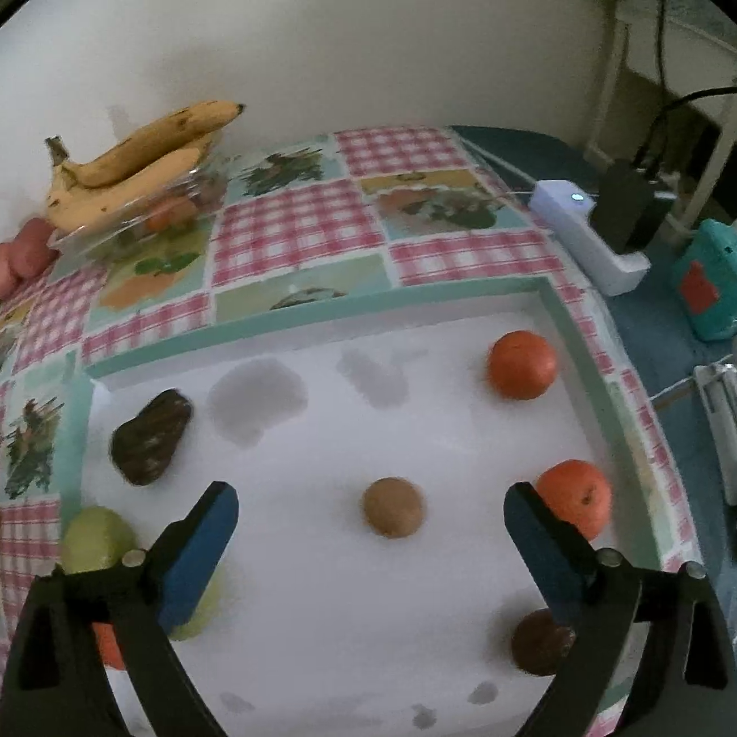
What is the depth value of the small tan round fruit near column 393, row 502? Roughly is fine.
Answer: 0.14 meters
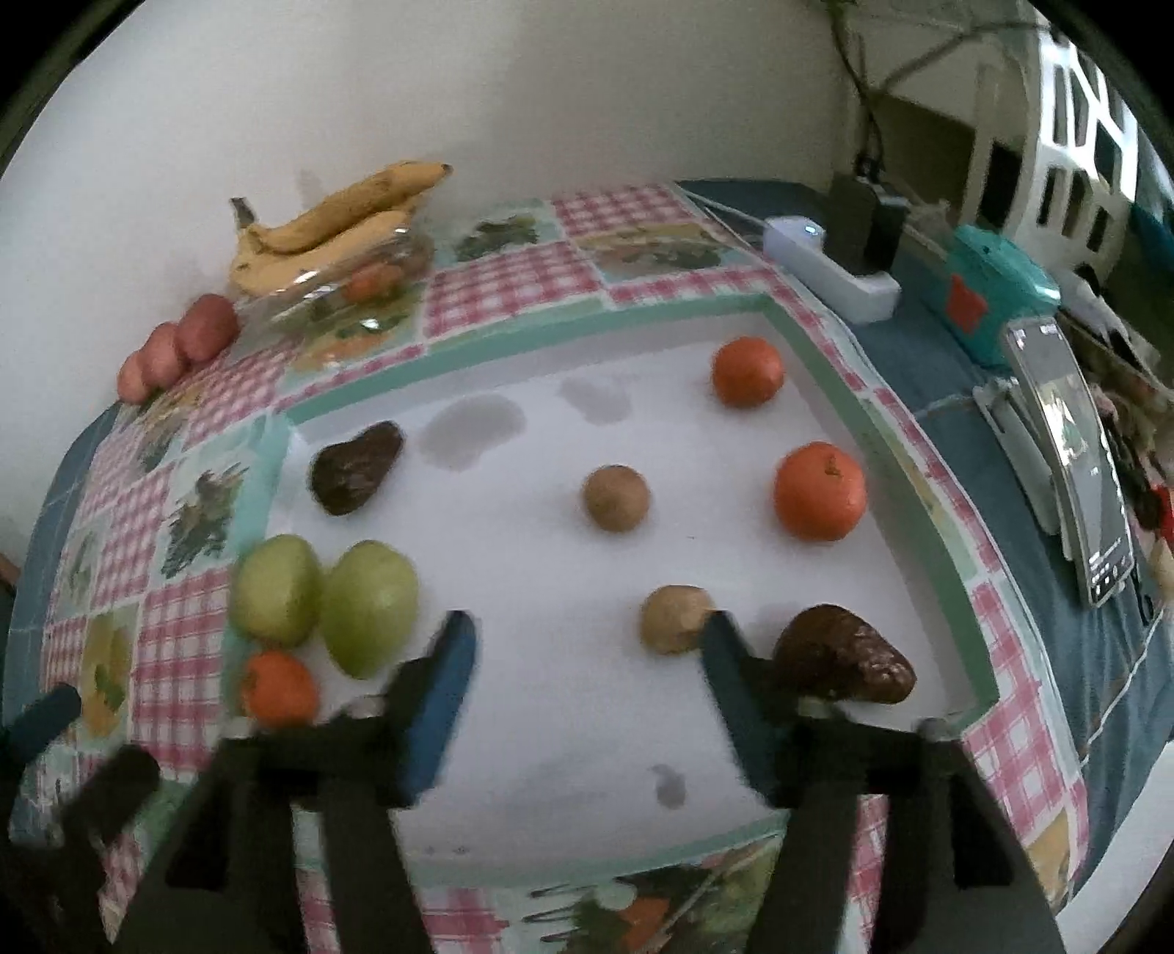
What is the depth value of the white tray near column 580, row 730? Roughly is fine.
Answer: 0.14 meters
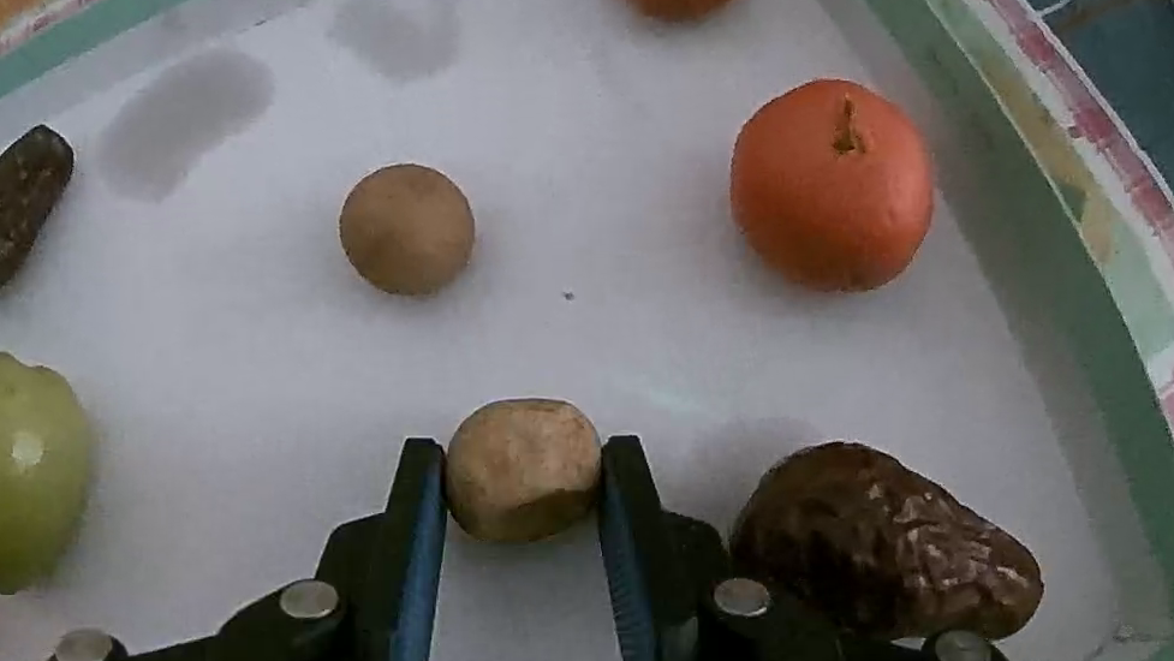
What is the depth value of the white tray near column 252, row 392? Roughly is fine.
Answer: 0.15 meters
